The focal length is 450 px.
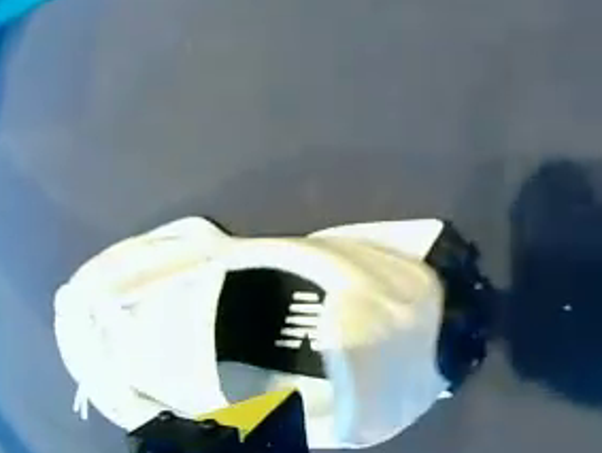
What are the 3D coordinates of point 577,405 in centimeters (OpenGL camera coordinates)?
(13.9, -9.8, -19.0)

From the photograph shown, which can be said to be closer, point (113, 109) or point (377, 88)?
point (377, 88)

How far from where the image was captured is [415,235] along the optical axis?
0.706ft

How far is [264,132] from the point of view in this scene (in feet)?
0.88

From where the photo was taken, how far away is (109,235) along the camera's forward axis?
1.118ft

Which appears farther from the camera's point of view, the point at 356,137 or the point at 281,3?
the point at 281,3

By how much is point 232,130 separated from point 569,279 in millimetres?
216

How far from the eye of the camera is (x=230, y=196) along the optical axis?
0.28 m

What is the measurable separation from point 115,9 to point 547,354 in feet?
1.39

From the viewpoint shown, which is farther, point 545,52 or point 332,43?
point 332,43

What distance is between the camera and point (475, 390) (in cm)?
21.6

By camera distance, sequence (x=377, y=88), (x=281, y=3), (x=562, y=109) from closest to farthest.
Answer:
1. (x=562, y=109)
2. (x=377, y=88)
3. (x=281, y=3)

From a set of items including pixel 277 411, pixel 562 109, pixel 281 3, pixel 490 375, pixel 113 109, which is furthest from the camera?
pixel 113 109

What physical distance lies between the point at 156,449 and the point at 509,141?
203mm

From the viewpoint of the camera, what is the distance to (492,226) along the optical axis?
0.21 meters

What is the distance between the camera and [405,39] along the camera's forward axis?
22.9cm

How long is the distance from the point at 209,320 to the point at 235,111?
15.0 centimetres

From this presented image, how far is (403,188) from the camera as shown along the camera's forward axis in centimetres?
23.1

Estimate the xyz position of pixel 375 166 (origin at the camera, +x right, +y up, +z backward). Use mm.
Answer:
(39, 32, -237)

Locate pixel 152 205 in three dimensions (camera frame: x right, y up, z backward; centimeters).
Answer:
(-11.1, 1.5, -31.6)

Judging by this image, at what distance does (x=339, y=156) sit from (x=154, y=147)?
148 mm

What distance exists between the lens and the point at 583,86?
186 mm

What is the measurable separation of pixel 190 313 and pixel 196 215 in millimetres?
124
